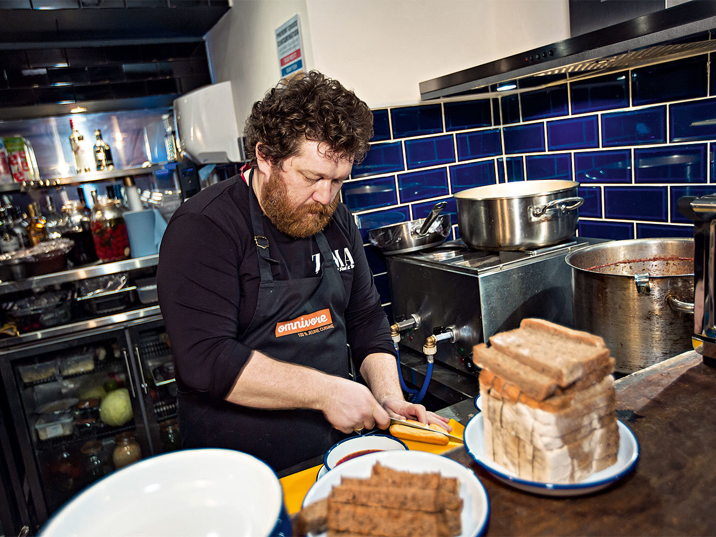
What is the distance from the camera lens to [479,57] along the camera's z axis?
2.30 m

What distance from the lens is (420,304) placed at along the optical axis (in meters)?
2.06

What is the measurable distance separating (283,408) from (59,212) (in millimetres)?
2572

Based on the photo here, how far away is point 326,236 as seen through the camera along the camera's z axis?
157cm

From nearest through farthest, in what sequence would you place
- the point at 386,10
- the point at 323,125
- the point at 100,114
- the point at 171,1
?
1. the point at 323,125
2. the point at 386,10
3. the point at 171,1
4. the point at 100,114

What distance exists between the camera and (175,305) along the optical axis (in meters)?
1.27

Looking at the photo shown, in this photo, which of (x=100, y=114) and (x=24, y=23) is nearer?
(x=24, y=23)

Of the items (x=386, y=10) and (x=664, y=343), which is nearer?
(x=664, y=343)

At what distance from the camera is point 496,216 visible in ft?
6.15

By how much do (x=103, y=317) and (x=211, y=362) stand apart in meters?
1.80

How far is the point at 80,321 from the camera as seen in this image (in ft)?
8.93

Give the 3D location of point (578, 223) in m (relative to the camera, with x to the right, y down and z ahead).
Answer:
(0.93, -0.19, 2.31)

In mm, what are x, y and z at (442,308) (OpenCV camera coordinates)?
(300, 142, 1929)

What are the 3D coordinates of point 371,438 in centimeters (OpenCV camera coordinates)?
(3, 35, 113)

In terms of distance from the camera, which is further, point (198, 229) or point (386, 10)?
point (386, 10)

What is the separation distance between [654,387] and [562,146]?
1.48m

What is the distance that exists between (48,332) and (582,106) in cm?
265

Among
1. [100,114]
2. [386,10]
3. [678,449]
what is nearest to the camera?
[678,449]

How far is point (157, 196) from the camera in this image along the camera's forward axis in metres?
3.17

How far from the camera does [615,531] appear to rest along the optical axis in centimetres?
68

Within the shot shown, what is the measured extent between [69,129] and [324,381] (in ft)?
9.56

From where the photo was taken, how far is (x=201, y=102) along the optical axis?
9.31 ft

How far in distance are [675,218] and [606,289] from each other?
2.41ft
